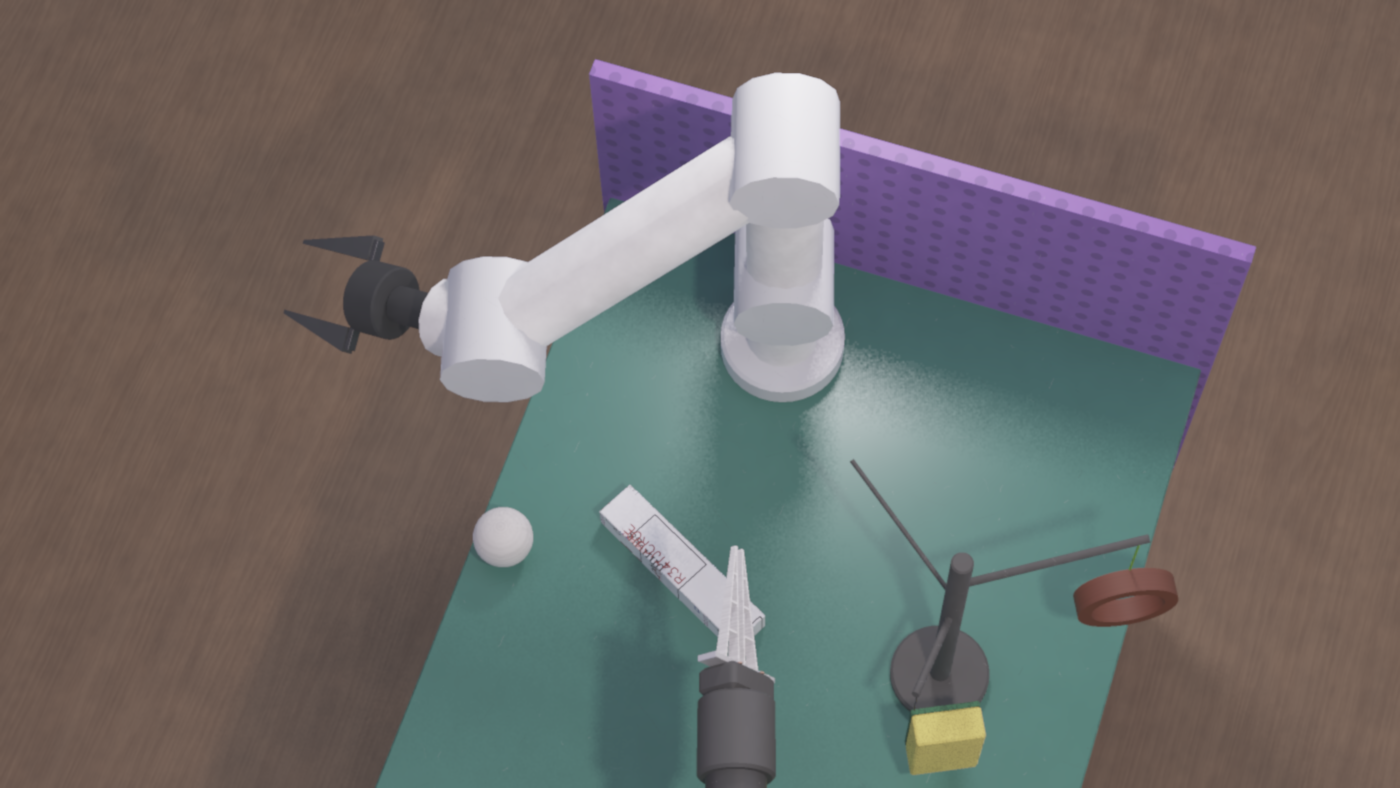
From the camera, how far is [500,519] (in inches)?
114.67

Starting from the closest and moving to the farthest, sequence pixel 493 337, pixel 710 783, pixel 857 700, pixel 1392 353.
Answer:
pixel 710 783 < pixel 493 337 < pixel 857 700 < pixel 1392 353

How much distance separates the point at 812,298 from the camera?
111.77 inches

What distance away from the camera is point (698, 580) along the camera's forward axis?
291.2 centimetres

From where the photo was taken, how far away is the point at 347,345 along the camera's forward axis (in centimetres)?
286.8

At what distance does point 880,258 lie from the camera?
306.2cm

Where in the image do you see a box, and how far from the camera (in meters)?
(671, 558), 2.923 meters

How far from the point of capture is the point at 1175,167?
4051 mm

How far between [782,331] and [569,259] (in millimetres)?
304

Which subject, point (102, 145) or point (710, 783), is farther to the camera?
point (102, 145)

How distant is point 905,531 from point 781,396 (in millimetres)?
380

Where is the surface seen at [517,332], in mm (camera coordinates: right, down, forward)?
(-188, -63, 2723)

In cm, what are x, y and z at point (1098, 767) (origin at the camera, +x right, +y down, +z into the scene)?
(55.3, 51.9, 366.3)

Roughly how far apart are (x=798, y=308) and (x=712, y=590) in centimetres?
32.9

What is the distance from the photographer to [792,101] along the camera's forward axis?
8.564 ft

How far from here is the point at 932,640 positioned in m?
2.900

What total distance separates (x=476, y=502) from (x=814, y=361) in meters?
0.962

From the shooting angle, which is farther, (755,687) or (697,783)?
(697,783)
